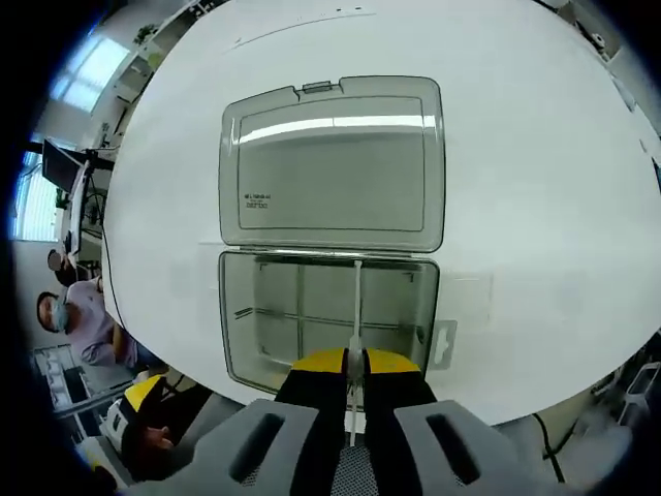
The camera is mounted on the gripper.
From the camera's viewpoint, the closer of pixel (485, 254) and pixel (331, 110) is pixel (331, 110).
From the thin pale divider located at (356, 300) to pixel (331, 110) it is 148 millimetres.
The nearer to the camera, of the thin pale divider located at (356, 300) and pixel (265, 79), is the thin pale divider located at (356, 300).
Taking depth into account, pixel (485, 254) and pixel (196, 165) are 347 millimetres apart.
